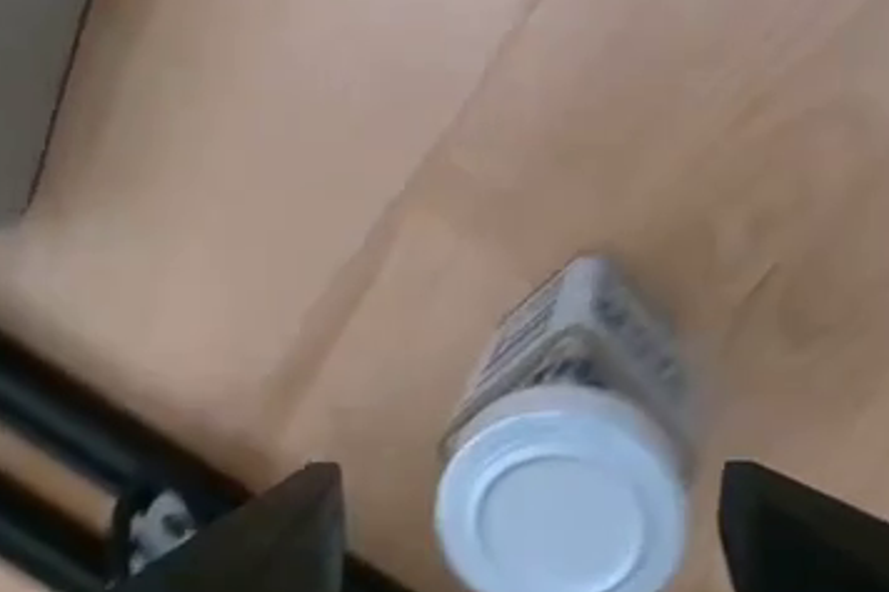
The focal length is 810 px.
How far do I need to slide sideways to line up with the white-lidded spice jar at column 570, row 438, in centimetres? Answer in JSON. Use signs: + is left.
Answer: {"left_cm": -1.1}
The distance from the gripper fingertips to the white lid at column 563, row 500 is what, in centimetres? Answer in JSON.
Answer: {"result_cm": 3.8}
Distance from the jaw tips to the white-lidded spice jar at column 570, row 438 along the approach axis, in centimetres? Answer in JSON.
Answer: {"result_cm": 3.4}
